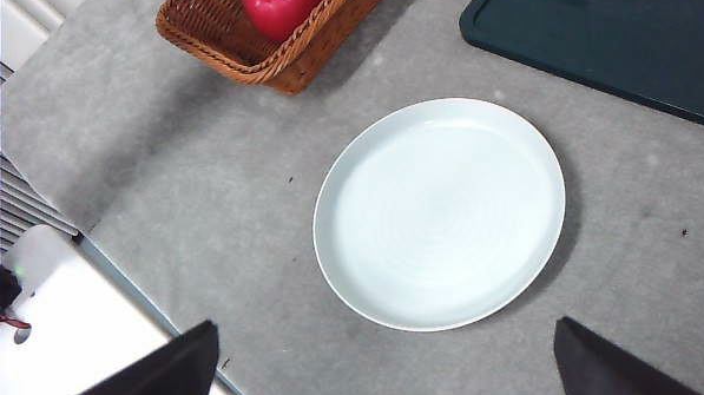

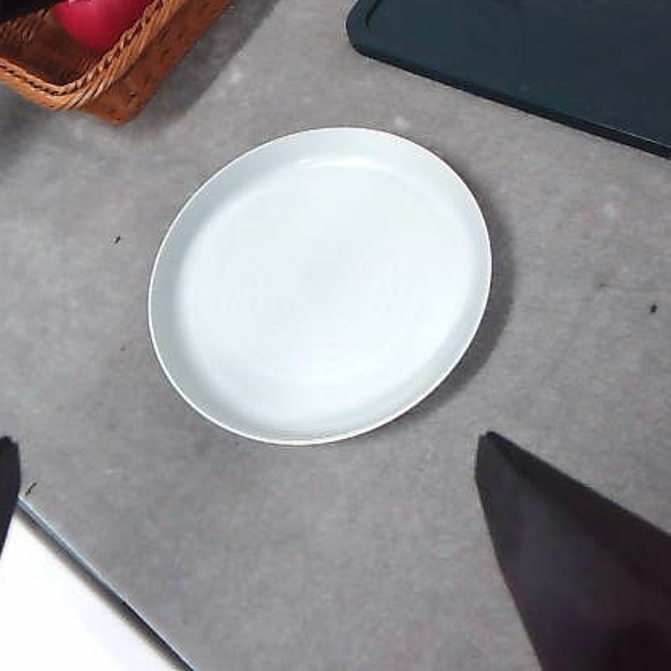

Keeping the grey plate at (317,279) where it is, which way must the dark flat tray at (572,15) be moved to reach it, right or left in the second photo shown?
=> left
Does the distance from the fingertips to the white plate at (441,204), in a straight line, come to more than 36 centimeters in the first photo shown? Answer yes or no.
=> No.
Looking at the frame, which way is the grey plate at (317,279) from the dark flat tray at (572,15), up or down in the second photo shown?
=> down
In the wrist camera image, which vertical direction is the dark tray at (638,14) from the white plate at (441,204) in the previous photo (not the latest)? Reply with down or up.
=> up
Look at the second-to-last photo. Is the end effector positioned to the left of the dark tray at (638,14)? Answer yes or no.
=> Yes.
